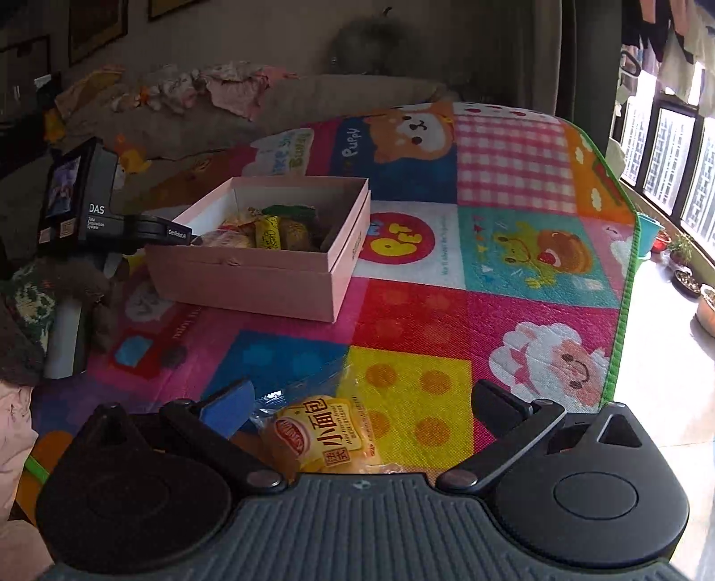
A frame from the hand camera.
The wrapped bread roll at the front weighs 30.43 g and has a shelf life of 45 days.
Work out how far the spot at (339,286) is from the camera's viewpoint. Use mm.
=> 292 mm
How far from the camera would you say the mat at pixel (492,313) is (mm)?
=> 302 mm
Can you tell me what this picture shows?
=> A black gripper faces a wrapped bread roll on a colourful cartoon mat, with an open box of small packets behind it and another hand-held device at the left.
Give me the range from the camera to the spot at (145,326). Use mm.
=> 279 mm
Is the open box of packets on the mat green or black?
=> Pink
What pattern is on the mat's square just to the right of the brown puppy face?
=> Checked, like gingham
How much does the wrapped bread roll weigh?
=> 30.43 g
